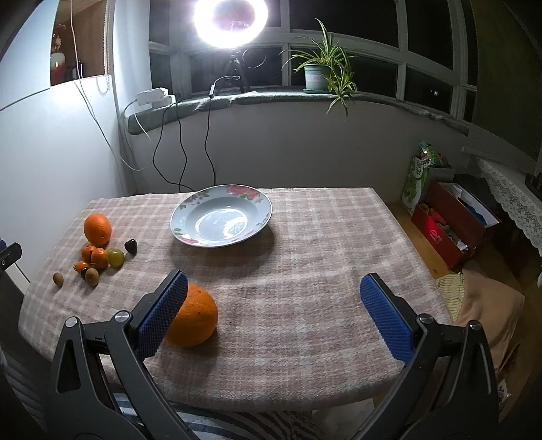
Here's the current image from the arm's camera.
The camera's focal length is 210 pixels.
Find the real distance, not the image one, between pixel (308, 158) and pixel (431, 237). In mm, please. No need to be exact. 570 millimeters
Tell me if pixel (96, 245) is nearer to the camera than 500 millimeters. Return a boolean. true
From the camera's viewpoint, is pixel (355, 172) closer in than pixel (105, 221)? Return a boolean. false
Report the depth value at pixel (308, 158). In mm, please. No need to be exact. 728 millimeters
